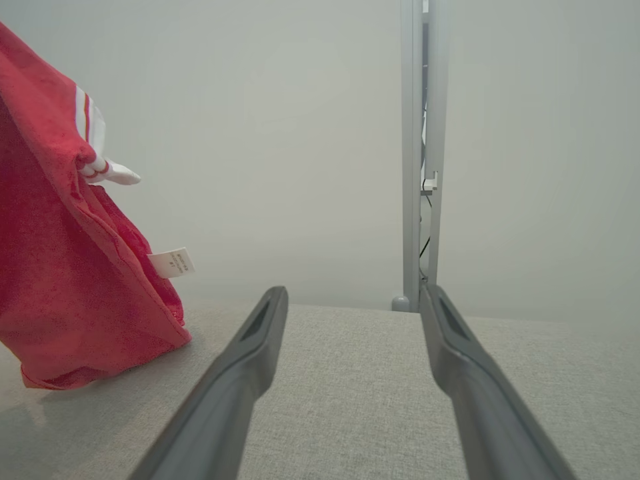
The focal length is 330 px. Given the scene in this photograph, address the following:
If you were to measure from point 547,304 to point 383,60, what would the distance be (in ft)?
1.836

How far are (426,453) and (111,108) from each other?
86.0 cm

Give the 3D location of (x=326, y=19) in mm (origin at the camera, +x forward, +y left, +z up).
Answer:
(567, -11, 381)

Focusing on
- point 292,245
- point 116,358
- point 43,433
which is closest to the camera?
point 43,433

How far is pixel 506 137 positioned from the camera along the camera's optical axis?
54.6cm

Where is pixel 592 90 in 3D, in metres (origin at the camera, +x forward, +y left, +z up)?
(0.479, -0.431, 0.238)

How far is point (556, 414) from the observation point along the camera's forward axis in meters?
0.235

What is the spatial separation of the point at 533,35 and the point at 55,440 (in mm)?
755

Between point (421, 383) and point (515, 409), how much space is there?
0.245 meters

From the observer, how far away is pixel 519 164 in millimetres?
553

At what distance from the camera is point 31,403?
1.024ft

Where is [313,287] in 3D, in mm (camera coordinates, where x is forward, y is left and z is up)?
(757, 13, -109)

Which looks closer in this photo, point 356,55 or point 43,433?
point 43,433

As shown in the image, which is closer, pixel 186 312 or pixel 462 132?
pixel 186 312

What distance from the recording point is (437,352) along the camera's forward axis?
0.083 meters

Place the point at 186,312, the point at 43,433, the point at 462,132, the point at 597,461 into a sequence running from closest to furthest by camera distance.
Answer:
the point at 597,461 → the point at 43,433 → the point at 186,312 → the point at 462,132

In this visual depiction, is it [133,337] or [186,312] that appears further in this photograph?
[186,312]

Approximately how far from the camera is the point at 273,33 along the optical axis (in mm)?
600

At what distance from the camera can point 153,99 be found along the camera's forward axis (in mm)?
713

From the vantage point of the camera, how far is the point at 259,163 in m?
0.696

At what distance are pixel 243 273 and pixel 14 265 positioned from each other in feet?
1.742

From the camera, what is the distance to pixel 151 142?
2.464 feet

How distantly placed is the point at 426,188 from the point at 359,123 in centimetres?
17.7
